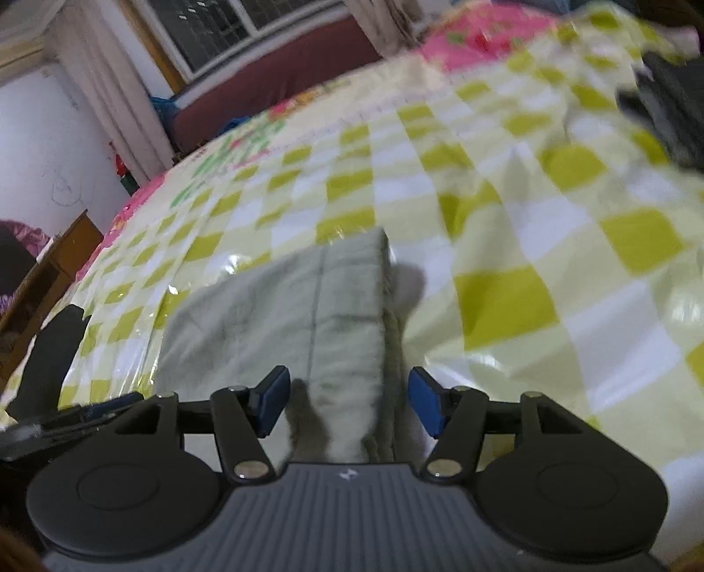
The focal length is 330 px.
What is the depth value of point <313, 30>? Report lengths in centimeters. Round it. around 151cm
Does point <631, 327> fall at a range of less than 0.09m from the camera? no
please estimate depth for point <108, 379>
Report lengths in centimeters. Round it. around 32cm
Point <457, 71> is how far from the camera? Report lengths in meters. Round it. around 0.48m
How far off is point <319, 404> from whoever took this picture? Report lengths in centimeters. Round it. around 14cm
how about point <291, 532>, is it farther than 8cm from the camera no
